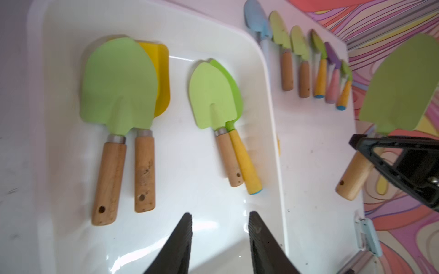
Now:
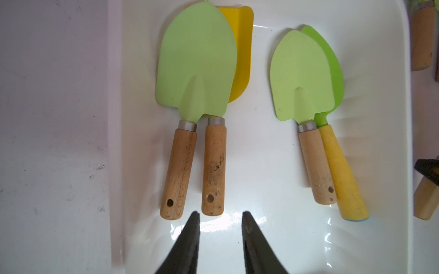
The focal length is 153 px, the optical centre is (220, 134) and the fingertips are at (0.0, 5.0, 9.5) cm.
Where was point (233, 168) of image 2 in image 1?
[162, 169]
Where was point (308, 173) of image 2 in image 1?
[224, 166]
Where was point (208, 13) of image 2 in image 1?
[130, 47]
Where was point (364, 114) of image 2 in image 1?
[254, 121]
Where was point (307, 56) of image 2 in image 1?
[215, 81]
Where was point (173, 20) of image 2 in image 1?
[95, 51]
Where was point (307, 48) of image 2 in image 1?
[215, 75]
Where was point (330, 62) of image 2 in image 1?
[231, 86]
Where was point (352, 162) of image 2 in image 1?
[252, 154]
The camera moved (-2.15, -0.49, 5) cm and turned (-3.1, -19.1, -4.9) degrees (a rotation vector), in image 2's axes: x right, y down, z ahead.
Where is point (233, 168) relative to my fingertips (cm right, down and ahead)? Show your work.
Same point in image 1: (162, 169)
Lens distortion: small, but non-square pixels can throw off triangulation
Estimated depth: about 17.4 cm
Right of the camera: about 1.5 cm
Down from the camera: about 3.5 cm
From the fingertips = (right, down, depth) - fingertips = (1.5, 3.5, 17.4) - (0.0, 5.0, 9.5) = (1.5, -1.5, 7.9) cm
Would the fingertips close on that exact spot? no
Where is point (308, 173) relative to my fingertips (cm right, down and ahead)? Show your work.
Same point in image 1: (224, 166)
Lens distortion: small
Corrected for the turn = (224, 166) rotated by (3.1, 19.1, 4.9) degrees = (274, 162)
Parallax in x = 274 - 308 = -34 px
Pixels from centre = 274 - 220 = 54 px
Depth = (focal length * move right - pixels from centre * move ahead) / parallax = (153 * (-2.15) - 54 * 5) / (-34) = (-328.95 - 270) / (-34) = -598.95 / (-34) = 17.6 cm
Right of the camera: about 10.2 cm
Down from the camera: about 4.2 cm
From the fingertips = (right, down, depth) - fingertips = (10.2, 4.2, 17.6) - (0.0, 5.0, 9.5) = (10.2, -0.8, 8.1) cm
Would the fingertips close on that exact spot? no
